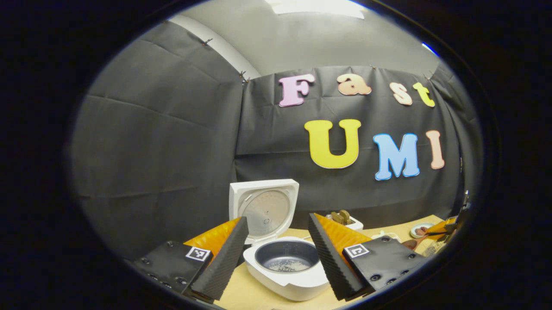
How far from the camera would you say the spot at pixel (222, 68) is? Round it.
roughly 88 cm
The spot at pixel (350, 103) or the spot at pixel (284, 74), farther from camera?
the spot at pixel (284, 74)
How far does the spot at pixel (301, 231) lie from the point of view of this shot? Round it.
roughly 76 cm
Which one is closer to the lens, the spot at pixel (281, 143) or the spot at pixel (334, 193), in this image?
the spot at pixel (334, 193)
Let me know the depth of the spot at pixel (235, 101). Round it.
roughly 107 cm
